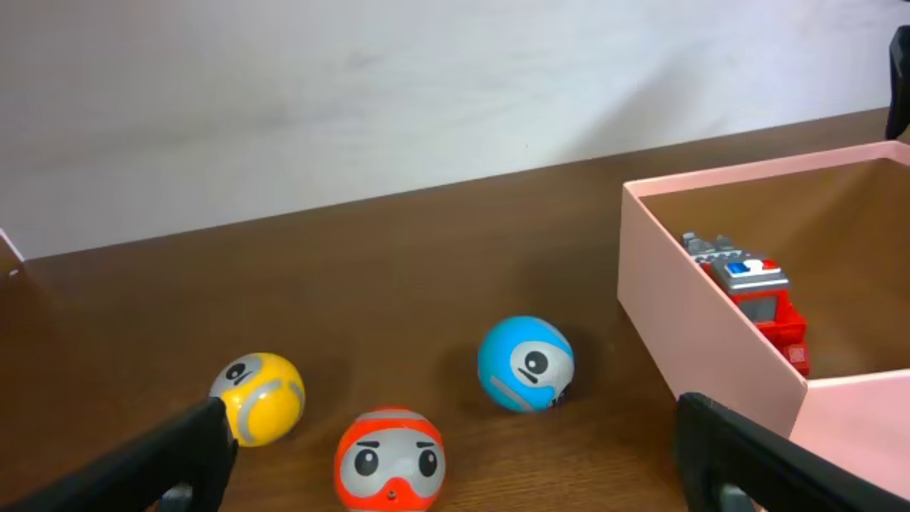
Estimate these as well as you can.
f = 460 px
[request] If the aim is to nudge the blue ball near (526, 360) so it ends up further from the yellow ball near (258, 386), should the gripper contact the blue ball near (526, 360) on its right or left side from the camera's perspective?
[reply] left
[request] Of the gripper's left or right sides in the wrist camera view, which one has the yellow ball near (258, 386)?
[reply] left
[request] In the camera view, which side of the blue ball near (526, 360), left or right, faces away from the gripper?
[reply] right
